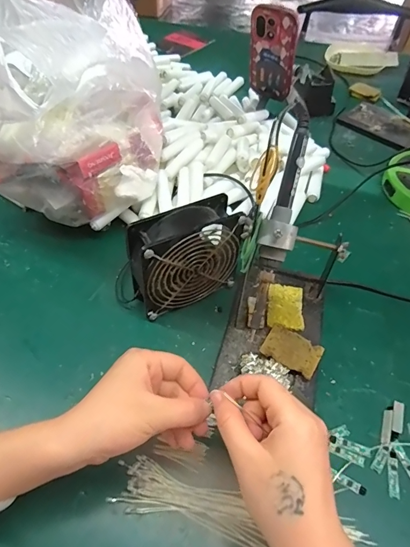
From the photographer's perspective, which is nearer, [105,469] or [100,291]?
[105,469]

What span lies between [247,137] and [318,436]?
49.0cm

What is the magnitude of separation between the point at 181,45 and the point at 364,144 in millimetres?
579

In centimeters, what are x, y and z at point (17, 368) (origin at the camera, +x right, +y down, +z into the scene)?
(-19.5, 9.8, 38.0)

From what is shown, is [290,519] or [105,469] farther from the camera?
[105,469]

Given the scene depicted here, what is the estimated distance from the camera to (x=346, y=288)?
46.9 centimetres

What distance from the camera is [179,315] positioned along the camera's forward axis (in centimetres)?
43.5

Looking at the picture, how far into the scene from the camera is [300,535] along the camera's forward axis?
0.234m

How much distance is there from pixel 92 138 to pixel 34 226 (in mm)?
163

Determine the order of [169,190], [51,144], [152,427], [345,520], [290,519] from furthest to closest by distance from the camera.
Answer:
[169,190], [51,144], [345,520], [152,427], [290,519]

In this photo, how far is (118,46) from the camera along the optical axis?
14.64 inches

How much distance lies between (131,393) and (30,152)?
1.014ft

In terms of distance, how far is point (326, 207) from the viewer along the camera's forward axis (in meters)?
0.566

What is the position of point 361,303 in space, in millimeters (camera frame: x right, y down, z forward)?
(190, 35, 459)

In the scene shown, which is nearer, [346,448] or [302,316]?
[346,448]

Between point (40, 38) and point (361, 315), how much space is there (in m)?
0.439

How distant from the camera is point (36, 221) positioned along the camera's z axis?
0.519 m

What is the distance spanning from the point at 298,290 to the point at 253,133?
0.318 metres

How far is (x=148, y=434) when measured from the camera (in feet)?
0.896

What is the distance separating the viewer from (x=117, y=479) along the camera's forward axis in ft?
1.050

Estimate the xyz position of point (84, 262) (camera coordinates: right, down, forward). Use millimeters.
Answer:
(-158, -15, 476)

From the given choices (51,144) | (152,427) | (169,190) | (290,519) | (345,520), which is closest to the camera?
(290,519)

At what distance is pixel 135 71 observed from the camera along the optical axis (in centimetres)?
43.3
